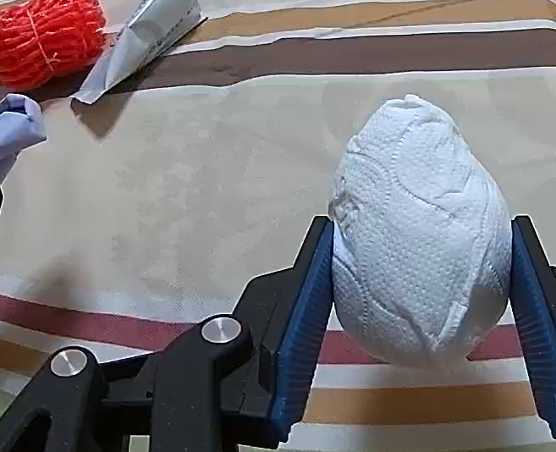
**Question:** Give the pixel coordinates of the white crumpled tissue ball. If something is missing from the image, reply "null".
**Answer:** 418,234

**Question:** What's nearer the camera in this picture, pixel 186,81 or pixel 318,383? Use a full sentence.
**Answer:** In this photo, of pixel 186,81 and pixel 318,383, the one closer to the camera is pixel 318,383.

